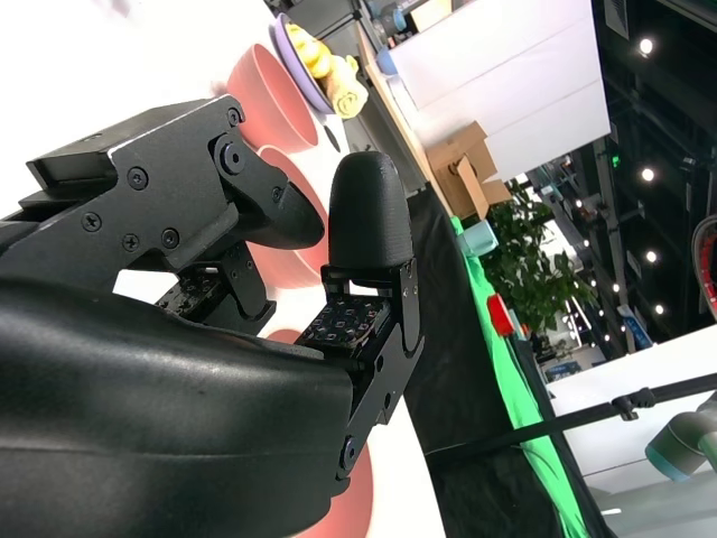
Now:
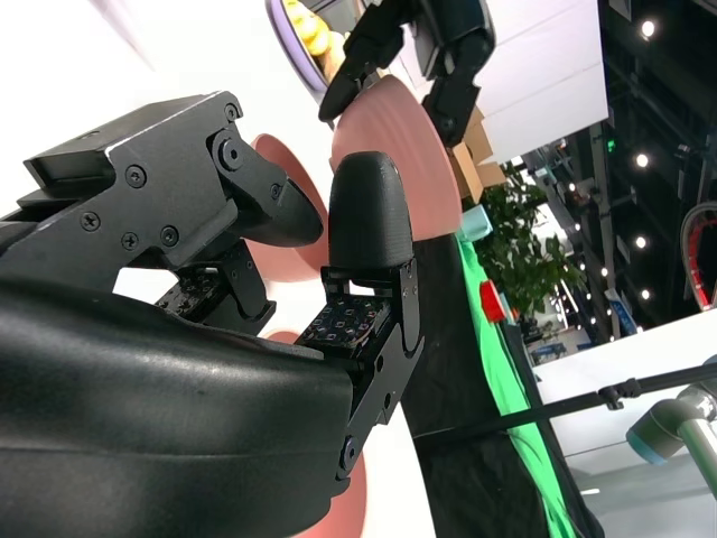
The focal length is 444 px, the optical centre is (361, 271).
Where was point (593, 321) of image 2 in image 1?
[607, 338]
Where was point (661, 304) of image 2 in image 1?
[676, 318]
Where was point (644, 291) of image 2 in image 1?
[658, 306]
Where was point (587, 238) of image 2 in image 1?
[596, 253]
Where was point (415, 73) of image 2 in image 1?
[416, 96]
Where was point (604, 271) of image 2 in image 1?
[615, 287]
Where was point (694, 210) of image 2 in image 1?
[703, 222]
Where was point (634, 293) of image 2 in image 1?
[648, 308]
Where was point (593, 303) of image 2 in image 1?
[606, 319]
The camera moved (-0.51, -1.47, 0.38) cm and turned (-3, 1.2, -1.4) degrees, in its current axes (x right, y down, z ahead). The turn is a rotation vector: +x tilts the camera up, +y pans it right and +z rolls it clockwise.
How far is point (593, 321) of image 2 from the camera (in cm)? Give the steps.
In image 1: (607, 338)
Lens distortion: small
With the camera's turn undone = (607, 338) rotated by (3, -1.2, 1.4) degrees = (592, 320)
Shift in x = 592 − 593 = -1 px, too small to triangulate
Depth ≈ 419.3 cm
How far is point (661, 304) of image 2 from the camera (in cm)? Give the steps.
In image 1: (676, 318)
Lens distortion: small
With the camera's turn undone = (676, 318) rotated by (3, -1.2, 1.4) degrees = (660, 302)
Shift in y = 302 − 304 = -2 px, too small to triangulate
Depth ≈ 400.8 cm
